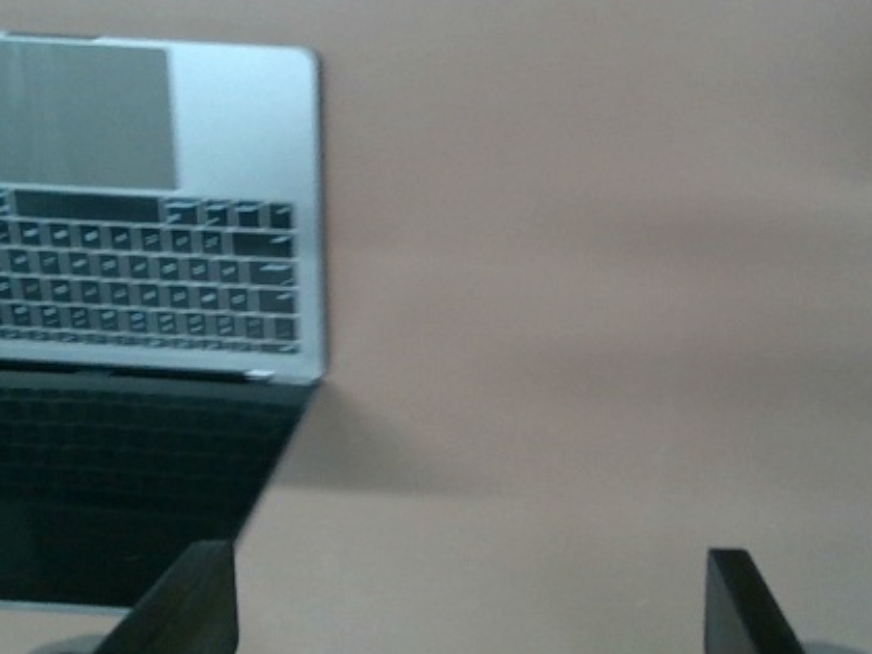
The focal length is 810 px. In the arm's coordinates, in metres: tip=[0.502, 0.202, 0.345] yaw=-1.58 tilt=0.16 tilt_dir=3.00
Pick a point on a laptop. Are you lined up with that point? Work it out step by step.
Laptop: pixel (94, 331)
Where the gripper would land: (519, 214)
Offset right in the image ≈ -0.275 m
Offset up in the image ≈ -0.074 m
Image right, in the arm's axes = (cos(yaw), sin(yaw)) = (cos(-1.58), sin(-1.58)) = (-0.009, -1.000)
Image up, in the arm's axes = (-sin(yaw), cos(yaw)) = (1.000, -0.009)
Move = offset right × image right + offset up × image up = -0.275 × (-0.009, -1.000) + (-0.074) × (1.000, -0.009) = (-0.072, 0.276) m
Goal = tip + move = (0.502, 0.202) + (-0.072, 0.276) = (0.430, 0.478) m
Length of the move = √((-0.072)² + 0.276²) = 0.285 m
Lined up (within 0.02 m)? 0.285 ≥ 0.02, so no
